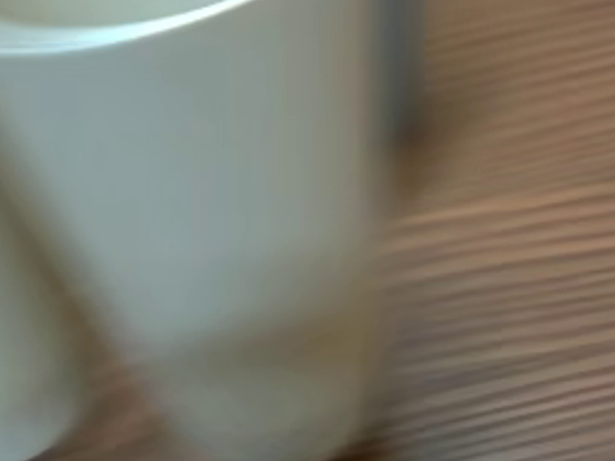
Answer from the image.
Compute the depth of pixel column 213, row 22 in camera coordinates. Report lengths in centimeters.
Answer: Close to 12.2 centimeters.
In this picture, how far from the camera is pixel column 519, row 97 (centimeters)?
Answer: Roughly 35.6 centimeters.
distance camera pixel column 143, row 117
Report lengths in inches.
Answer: Looks like 5.2 inches.
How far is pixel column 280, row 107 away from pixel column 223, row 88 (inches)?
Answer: I'd say 0.5 inches.
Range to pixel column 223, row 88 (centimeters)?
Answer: It's 13.0 centimeters away.
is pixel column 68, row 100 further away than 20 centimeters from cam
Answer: Nope.
